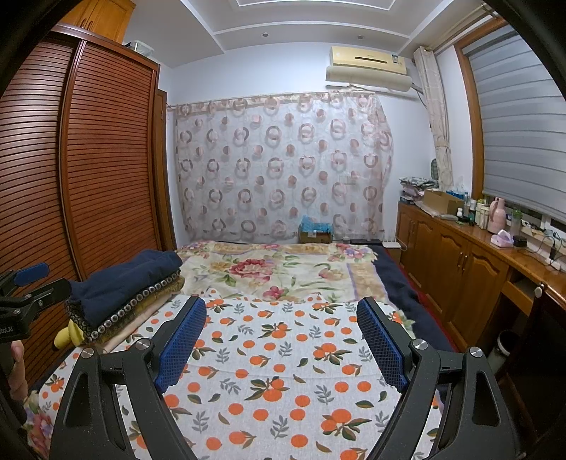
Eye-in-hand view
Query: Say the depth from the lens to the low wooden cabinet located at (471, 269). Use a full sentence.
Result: The low wooden cabinet located at (471, 269) is at a depth of 3.2 ft.
